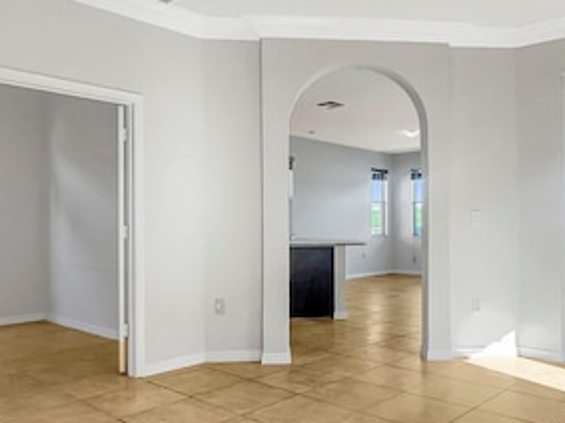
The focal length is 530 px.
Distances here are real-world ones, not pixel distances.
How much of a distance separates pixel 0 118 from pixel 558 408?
637cm

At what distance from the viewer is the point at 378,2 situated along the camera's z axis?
162 inches

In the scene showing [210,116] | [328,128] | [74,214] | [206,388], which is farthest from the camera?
[328,128]

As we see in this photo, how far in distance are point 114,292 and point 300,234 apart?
17.4 ft

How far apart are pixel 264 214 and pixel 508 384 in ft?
7.57

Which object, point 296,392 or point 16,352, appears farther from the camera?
point 16,352

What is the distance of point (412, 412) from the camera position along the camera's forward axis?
3312 millimetres

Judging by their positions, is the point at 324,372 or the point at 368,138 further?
the point at 368,138

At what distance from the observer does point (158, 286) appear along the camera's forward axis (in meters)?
4.34

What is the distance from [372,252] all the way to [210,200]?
800 cm

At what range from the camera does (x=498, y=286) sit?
461 cm

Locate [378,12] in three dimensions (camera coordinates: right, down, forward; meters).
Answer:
(0.80, -1.63, 4.31)

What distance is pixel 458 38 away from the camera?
4.59m

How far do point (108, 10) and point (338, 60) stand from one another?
1829mm

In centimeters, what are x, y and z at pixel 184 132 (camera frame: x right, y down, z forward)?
(-79, -66, 451)

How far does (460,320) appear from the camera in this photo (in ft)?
15.2

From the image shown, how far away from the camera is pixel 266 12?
171 inches

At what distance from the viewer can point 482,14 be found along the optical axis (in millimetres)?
4278

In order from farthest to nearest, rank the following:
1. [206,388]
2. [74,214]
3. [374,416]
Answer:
[74,214] → [206,388] → [374,416]

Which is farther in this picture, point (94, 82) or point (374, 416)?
point (94, 82)

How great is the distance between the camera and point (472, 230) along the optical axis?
4623mm

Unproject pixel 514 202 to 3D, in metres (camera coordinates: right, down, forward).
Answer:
(2.09, -0.08, 4.62)

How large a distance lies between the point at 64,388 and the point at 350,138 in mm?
7748
